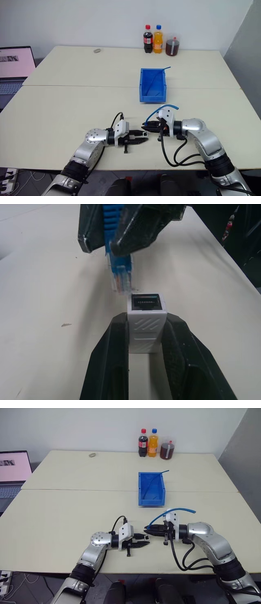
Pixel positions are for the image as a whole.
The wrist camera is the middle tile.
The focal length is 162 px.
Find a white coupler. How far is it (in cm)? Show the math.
Position in the image: (146, 312)
Edge pixels: (128, 323), (164, 323)
Size in the image = 164 - 128 = 36 px
Actual size ≈ 1.8 cm
Depth = focal length × actual size / size in the image = 162 × 1.8 / 36 = 8.1 cm
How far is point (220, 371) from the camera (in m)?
0.059
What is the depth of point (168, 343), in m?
0.076
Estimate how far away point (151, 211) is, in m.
0.063
